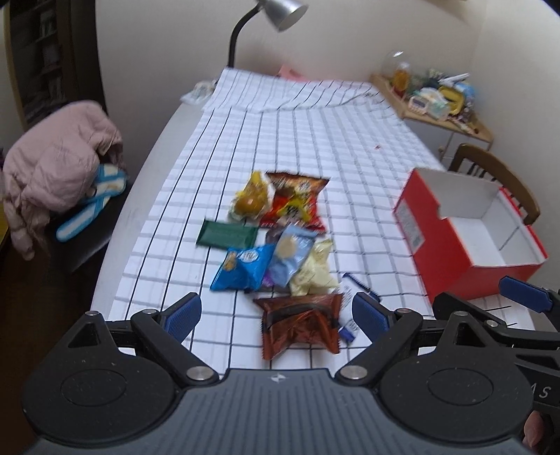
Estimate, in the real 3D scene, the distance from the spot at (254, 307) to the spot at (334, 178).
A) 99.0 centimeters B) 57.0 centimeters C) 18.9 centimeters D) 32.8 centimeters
D

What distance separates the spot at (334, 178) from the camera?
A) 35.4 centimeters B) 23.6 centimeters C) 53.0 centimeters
C

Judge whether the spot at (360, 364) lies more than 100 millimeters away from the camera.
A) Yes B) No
B

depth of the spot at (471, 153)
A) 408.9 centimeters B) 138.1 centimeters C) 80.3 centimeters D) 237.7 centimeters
C

